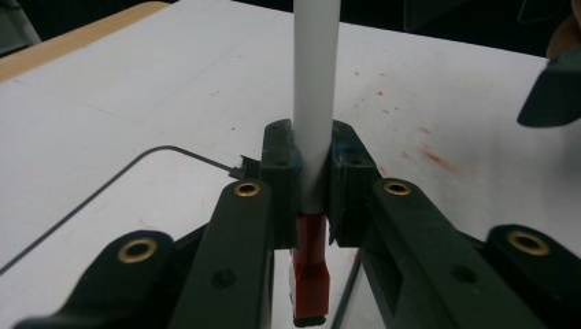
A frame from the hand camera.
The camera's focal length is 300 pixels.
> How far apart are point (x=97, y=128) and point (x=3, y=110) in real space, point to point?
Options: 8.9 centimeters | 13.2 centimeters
8.9 centimeters
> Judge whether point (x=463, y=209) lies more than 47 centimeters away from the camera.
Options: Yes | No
No
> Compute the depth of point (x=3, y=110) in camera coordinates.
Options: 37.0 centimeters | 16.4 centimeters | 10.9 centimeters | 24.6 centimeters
24.6 centimeters
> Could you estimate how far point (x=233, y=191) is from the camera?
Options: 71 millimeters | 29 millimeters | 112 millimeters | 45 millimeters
71 millimeters
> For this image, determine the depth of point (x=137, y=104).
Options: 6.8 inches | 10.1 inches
10.1 inches
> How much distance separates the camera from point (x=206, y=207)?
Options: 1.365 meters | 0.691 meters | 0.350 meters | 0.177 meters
0.177 meters
